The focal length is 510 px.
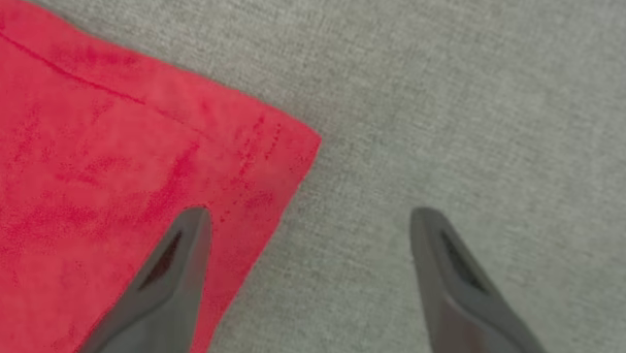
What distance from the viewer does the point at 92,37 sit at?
131 mm

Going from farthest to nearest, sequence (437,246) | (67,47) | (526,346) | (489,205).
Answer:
1. (489,205)
2. (67,47)
3. (437,246)
4. (526,346)

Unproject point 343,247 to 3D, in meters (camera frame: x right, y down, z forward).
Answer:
(0.009, 0.020, 0.147)

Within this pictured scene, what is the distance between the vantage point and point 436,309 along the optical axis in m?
0.087

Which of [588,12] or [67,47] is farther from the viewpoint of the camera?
[588,12]

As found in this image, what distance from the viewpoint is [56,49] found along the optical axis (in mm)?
130

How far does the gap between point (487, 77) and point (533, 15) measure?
0.080 feet

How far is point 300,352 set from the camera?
0.147 meters

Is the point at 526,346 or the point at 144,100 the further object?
the point at 144,100

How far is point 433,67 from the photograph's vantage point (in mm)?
149

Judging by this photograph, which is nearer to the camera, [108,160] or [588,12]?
[108,160]

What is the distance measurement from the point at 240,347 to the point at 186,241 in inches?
2.44

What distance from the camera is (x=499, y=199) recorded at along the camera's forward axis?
15.3 cm

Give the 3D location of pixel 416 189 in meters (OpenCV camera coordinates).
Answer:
(0.030, 0.004, 0.149)

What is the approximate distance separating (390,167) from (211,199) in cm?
5.2

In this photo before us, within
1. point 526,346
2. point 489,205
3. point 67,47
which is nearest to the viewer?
point 526,346

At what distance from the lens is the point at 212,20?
139 millimetres

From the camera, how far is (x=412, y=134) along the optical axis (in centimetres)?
14.8

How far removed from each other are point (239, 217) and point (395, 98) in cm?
5.6

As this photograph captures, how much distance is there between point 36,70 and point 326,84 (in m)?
0.077

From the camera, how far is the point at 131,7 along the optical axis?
0.443 feet

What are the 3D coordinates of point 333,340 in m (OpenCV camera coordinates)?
(0.006, 0.048, 0.148)

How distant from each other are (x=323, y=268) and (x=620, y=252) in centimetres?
9.7
